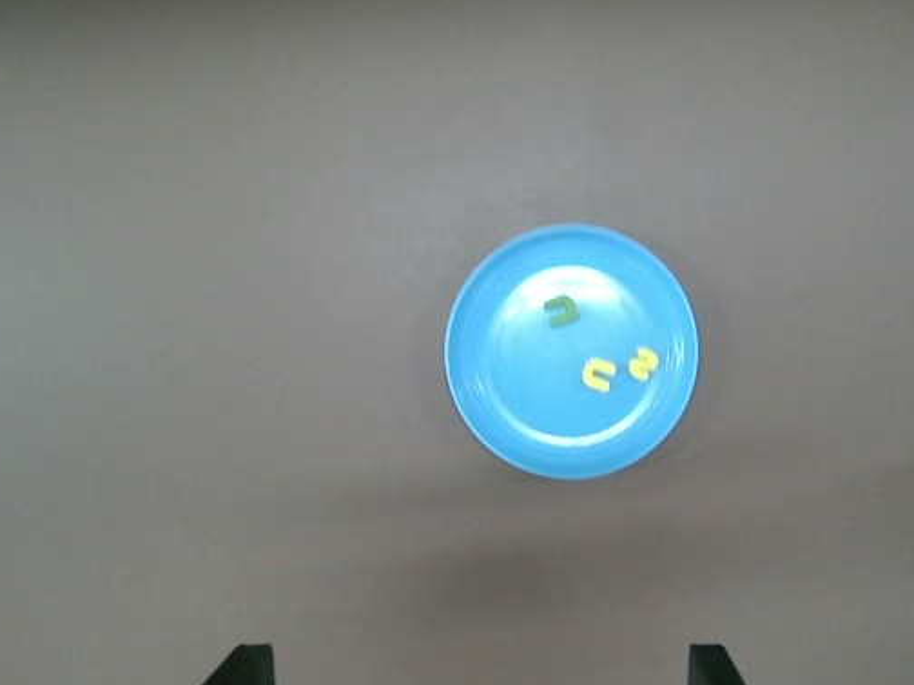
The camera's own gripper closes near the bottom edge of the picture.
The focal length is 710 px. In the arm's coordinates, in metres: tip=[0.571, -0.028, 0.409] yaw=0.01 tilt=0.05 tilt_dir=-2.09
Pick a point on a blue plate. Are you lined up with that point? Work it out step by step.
Blue plate: at (519, 408)
Spot straight below the gripper: (527, 407)
Offset right in the picture ≈ -0.006 m
Offset up in the picture ≈ -0.001 m
Picture right, in the arm's axes = (cos(yaw), sin(yaw)) = (cos(0.01), sin(0.01)) = (1.000, 0.010)
Picture up, in the arm's axes = (-sin(yaw), cos(yaw)) = (-0.010, 1.000)
Move = offset right × picture right + offset up × picture up = -0.006 × (1.000, 0.010) + (-0.001) × (-0.010, 1.000) = (-0.006, -0.001) m
Goal = tip + move = (0.571, -0.028) + (-0.006, -0.001) = (0.565, -0.029) m
Distance to move = √((-0.006)² + (-0.001)²) = 0.006 m
Lined up (within 0.02 m)? 0.006 < 0.02, so yes
